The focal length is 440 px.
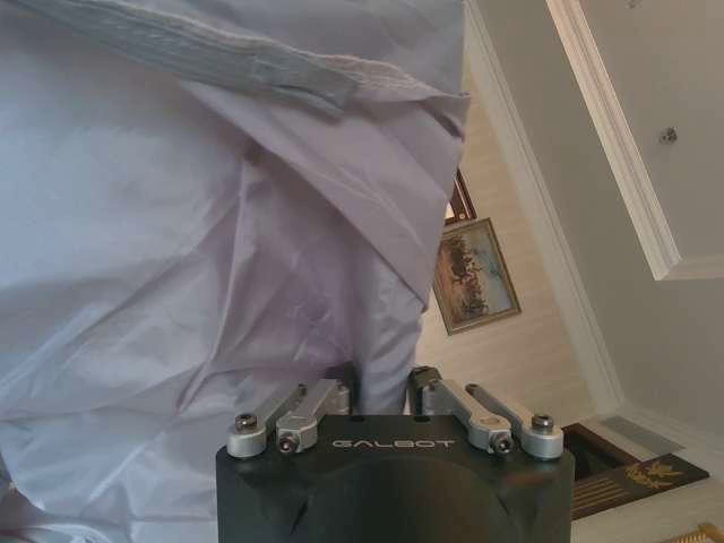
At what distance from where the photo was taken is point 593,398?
3505 millimetres

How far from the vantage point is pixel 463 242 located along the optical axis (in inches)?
142.43

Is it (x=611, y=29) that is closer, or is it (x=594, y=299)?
(x=611, y=29)

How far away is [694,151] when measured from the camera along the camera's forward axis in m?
2.15

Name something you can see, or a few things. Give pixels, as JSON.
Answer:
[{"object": "clothes", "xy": [205, 226]}]

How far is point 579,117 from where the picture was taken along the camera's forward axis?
277.3 centimetres

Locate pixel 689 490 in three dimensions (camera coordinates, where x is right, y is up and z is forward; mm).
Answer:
(1698, -1100, 2237)

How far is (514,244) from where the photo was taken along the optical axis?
3613 millimetres

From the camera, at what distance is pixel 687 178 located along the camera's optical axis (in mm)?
2250

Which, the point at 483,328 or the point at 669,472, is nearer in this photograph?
the point at 669,472

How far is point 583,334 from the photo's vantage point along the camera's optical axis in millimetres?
3539

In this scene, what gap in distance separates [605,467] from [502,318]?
123.7cm

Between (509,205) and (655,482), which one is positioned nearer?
(655,482)

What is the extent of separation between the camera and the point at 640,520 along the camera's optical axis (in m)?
2.13

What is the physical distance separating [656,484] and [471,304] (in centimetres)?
167.1

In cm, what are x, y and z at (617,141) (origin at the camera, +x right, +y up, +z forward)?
(154.1, 78.5, 259.4)

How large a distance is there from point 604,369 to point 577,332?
36.2cm

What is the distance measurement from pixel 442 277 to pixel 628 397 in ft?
5.57
